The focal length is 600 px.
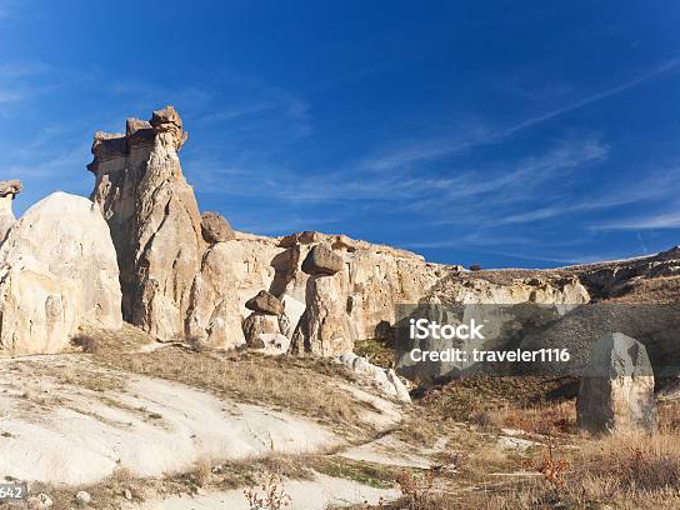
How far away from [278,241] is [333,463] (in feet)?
111

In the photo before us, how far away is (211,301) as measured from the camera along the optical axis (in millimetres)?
32255

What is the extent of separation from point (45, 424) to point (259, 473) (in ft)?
10.4

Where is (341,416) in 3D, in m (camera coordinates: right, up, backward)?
(0.04, -3.99, -14.83)

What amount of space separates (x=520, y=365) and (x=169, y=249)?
61.7 ft

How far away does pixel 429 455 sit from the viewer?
13.2 metres

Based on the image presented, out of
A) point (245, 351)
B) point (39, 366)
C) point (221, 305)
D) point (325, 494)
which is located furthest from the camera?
point (221, 305)

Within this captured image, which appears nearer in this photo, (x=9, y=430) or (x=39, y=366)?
(x=9, y=430)

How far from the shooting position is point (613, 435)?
1356cm

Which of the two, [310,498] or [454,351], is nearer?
[310,498]

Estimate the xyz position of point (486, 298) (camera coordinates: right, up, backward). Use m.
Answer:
(10.84, -3.19, -44.76)

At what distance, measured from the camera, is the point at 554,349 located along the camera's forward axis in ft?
96.6

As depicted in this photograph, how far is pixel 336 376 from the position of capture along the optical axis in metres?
18.8

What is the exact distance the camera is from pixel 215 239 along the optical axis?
115ft

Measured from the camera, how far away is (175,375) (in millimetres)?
15352

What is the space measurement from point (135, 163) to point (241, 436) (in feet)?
91.2

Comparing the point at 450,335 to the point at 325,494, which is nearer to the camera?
the point at 325,494

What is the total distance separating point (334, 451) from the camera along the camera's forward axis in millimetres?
12141

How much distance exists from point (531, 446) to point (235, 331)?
51.9 ft

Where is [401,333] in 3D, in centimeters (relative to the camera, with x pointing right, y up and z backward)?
(398, -505, -3898)

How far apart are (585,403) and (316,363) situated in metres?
8.22

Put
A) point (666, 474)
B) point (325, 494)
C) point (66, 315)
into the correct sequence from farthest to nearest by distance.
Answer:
point (66, 315), point (325, 494), point (666, 474)

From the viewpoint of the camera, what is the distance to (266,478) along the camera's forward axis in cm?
873
